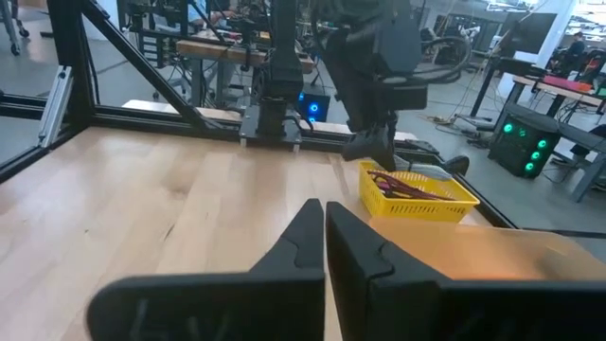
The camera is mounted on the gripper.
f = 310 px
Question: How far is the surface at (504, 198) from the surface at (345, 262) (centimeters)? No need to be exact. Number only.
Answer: 304

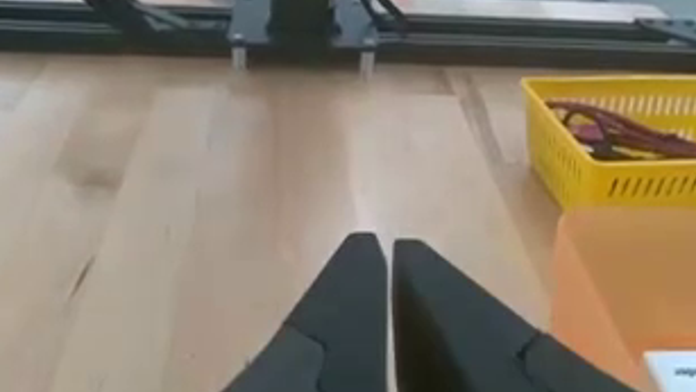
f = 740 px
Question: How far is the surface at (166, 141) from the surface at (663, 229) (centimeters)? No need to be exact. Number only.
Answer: 31

